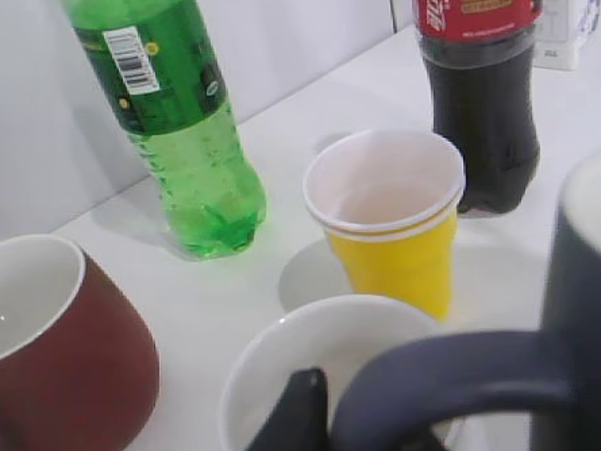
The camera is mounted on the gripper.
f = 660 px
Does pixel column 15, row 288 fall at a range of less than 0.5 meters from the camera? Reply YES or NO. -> YES
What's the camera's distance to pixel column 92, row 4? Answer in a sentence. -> In this image, the depth of pixel column 92, row 4 is roughly 0.310 meters.
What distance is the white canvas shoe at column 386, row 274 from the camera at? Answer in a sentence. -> I can't tell, because I don't see any white canvas shoe.
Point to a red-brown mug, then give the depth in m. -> column 26, row 374, 0.266 meters
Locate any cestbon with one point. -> I don't see the cestbon anywhere in the frame.
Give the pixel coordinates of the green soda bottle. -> column 165, row 103
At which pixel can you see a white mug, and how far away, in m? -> column 268, row 380, 0.235 meters
